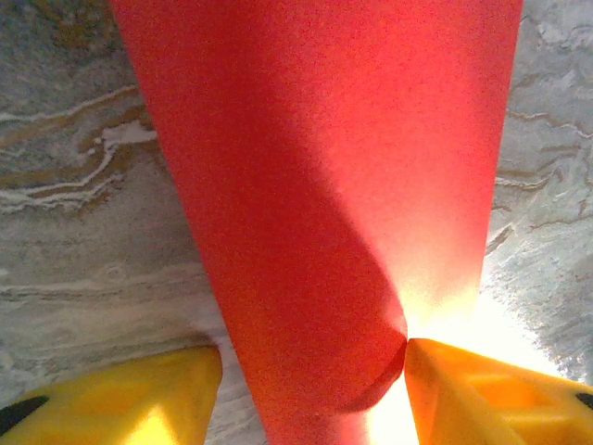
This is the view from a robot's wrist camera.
Say whether the spot at pixel (22, 295) is located less than 30 millimetres from the camera that shot this.
(A) Yes
(B) No
=> B
Say whether the spot at pixel (526, 340) is located less than 100 millimetres from the camera that shot this.
(A) No
(B) Yes
=> A
Say whether the spot at pixel (264, 328) is located less than 150 millimetres from the camera that shot this.
(A) Yes
(B) No
=> A
Say whether the spot at pixel (576, 129) is located less than 89 millimetres from the camera that shot this.
(A) No
(B) Yes
=> A
Say whether the spot at pixel (123, 156) is located less than 140 millimetres from the camera that shot this.
(A) Yes
(B) No
=> A
Say whether the spot at pixel (146, 384) is located less than 40 millimetres from the camera that shot this.
(A) Yes
(B) No
=> B
What's the camera's distance to the spot at pixel (140, 142)?
(A) 61 millimetres
(B) 87 millimetres
=> A
